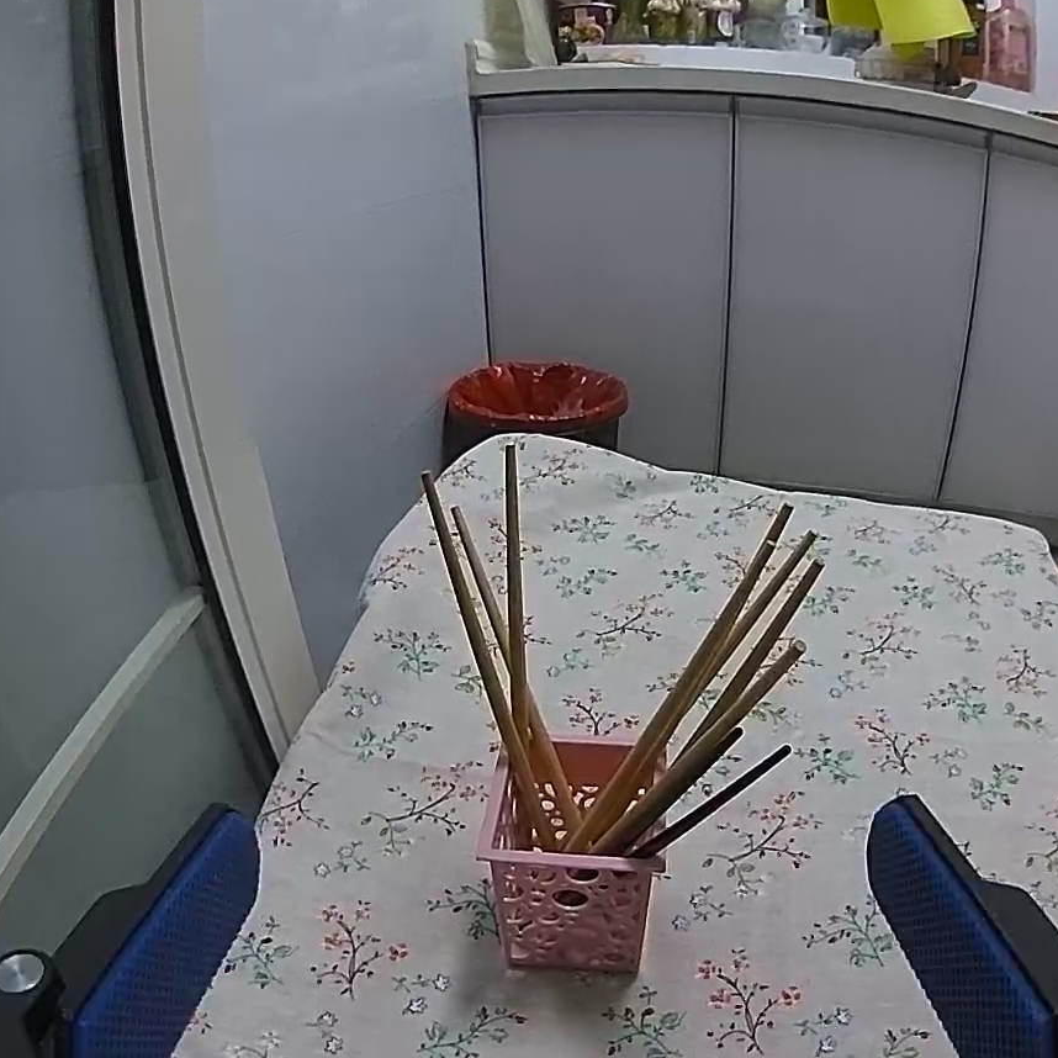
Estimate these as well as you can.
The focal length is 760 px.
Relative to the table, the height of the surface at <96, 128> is 38.6 cm.
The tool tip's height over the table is 24.6 cm.
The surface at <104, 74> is 41.2 cm above the table.
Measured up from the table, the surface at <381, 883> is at 0.0 cm.
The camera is 35.0 cm above the table.
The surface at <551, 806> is 7.0 cm above the table.
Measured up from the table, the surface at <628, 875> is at 8.9 cm.
